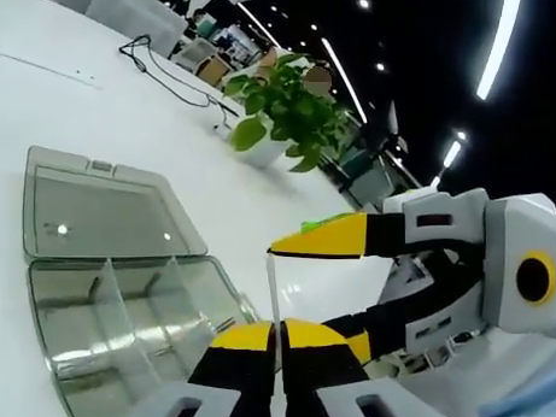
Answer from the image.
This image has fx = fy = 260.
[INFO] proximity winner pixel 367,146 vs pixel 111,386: Pixel 111,386.
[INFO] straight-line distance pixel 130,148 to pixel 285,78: 0.450 metres.
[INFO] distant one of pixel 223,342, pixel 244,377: Pixel 223,342.
